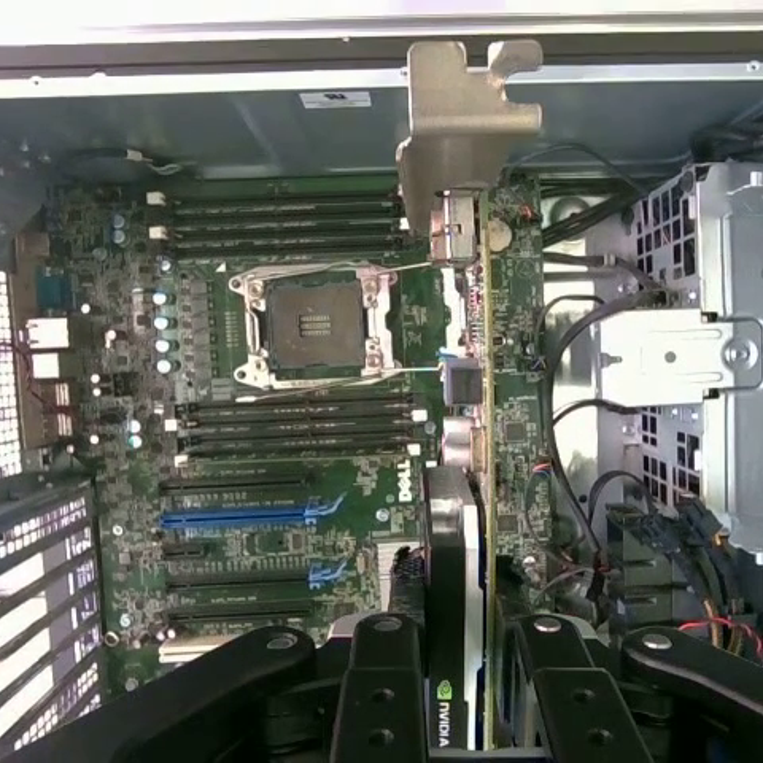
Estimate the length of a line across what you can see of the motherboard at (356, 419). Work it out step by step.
Actual size ~ 28.9 cm
Edges: (72, 440), (538, 406)
Size in the image = sqrt((538 - 72)**2 + (440 - 406)**2) = 467 px
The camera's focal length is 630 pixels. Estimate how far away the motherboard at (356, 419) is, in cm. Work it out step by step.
Depth = focal length * actual size / size in the image = 630 * 28.9 / 467 = 39.0 cm
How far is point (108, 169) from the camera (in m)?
0.349
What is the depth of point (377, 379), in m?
0.389
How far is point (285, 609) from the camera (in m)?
0.395
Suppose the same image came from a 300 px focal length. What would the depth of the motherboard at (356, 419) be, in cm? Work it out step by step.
Depth = focal length * actual size / size in the image = 300 * 28.9 / 467 = 18.6 cm
